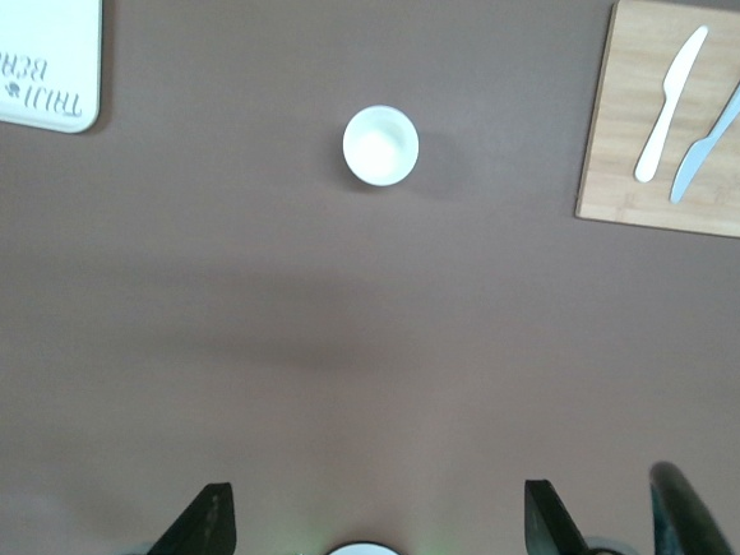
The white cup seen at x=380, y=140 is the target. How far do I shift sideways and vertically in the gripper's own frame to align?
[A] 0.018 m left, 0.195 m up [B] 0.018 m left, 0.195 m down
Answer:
A
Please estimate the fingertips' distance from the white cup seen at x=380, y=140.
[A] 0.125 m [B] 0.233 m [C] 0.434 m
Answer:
C
